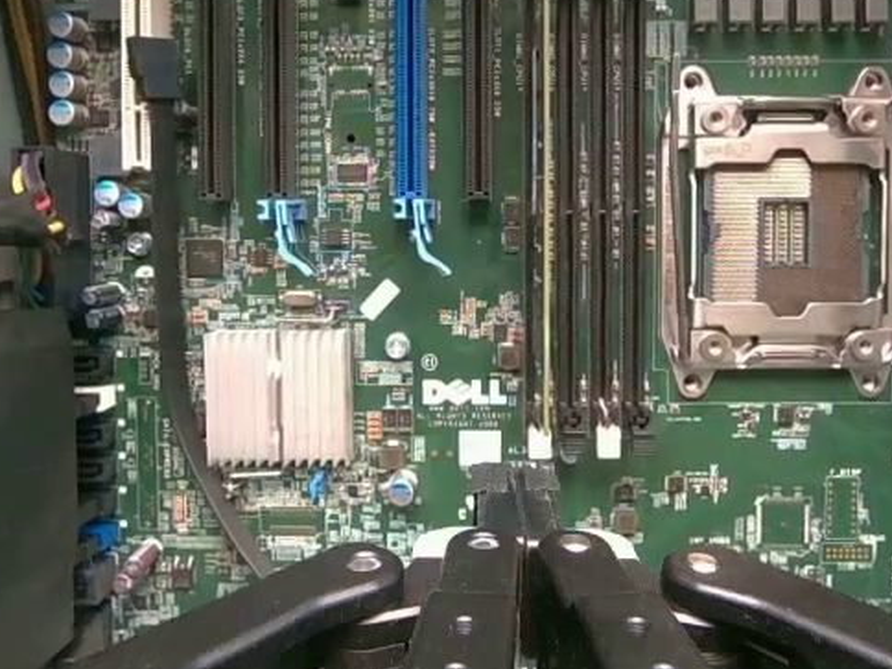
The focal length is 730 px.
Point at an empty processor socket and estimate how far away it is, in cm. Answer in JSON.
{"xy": [778, 231], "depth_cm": 22.4}
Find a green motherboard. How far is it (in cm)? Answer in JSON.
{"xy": [435, 314], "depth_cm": 23.0}
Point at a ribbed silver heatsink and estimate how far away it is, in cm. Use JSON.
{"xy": [277, 395], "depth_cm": 22.3}
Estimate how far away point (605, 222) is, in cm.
22.5
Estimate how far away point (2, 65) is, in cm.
21.7
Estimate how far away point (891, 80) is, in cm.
22.5
